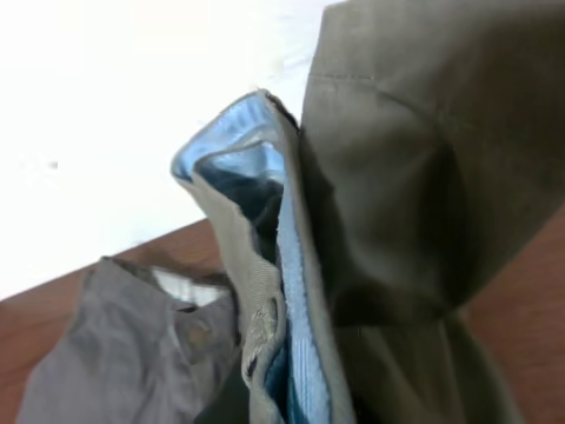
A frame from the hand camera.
Of the two, the spot at pixel (62, 296) and the spot at pixel (492, 310), the one nearest the camera is the spot at pixel (492, 310).
Of the two, the spot at pixel (179, 389) and the spot at pixel (311, 360), the one nearest the camera is the spot at pixel (311, 360).
Of the two, the spot at pixel (77, 19) and the spot at pixel (459, 41), the one nearest the camera is the spot at pixel (459, 41).
The straight-line distance between the spot at pixel (179, 389) and the spot at pixel (459, 41) is 327 millimetres.
The distance from the camera to the spot at pixel (60, 81) is 362 millimetres.
